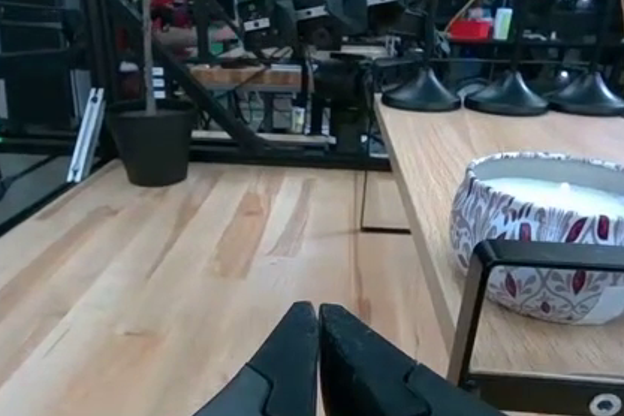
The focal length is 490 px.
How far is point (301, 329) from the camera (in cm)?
9.0
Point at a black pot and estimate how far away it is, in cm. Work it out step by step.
Position in the image: (151, 136)
Edge pixels: (115, 142), (189, 142)
Size in the image = 189 − 115 = 74 px
Real size ≈ 9.3 cm
Depth = focal length × real size ÷ size in the image = 490 × 9.3 ÷ 74 = 61.6 cm
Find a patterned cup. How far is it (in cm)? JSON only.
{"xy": [579, 298], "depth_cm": 12.7}
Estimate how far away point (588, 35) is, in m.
3.666
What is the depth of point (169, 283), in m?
0.437
